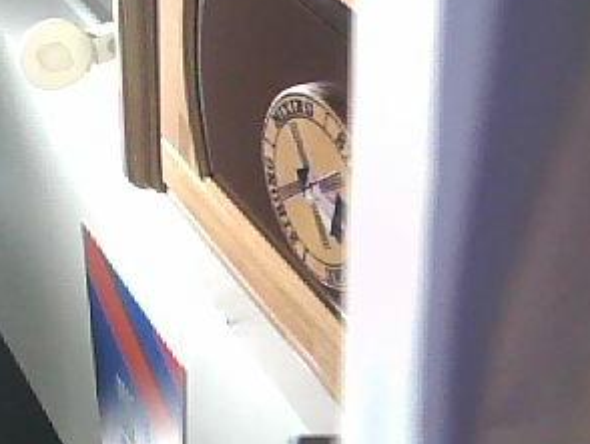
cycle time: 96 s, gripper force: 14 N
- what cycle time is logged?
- The logged cycle time is 96 s.
- Looking at this photo, what's the depth of the spot seen at column 388, row 209? Measure in centimetres. Return JSON.
- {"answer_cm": 9.1}
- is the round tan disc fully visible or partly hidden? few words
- Partly hidden
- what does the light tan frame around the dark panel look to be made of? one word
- Wood
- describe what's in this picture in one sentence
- A tilted view of a wood-framed dark panel with a round tan lettered disc on it, a red and blue printed item on the white surface nearby, and a blurry pale and purplish shape covering the right side.
